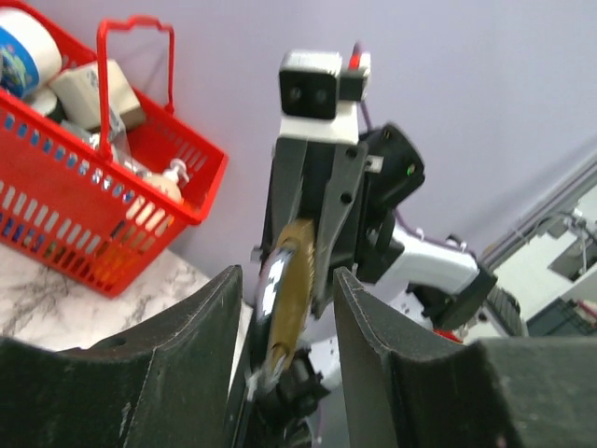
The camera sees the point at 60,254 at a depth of 55.0 cm.
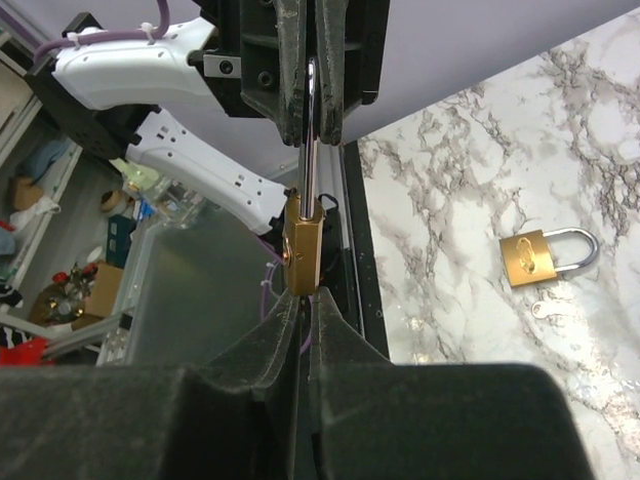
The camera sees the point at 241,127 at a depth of 78.7 cm.
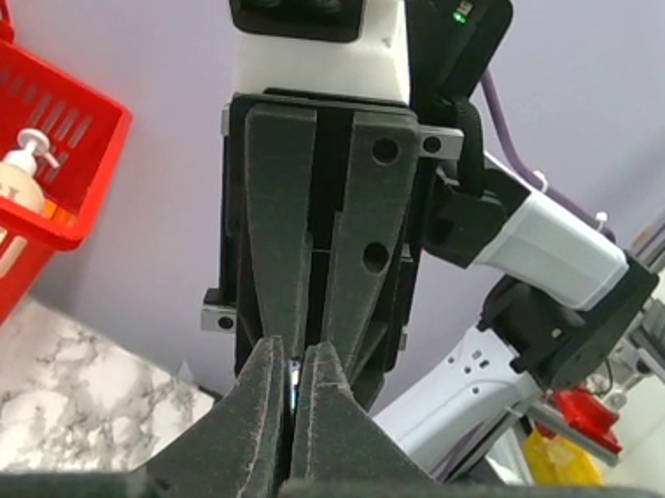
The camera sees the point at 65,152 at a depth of 76.2 cm.
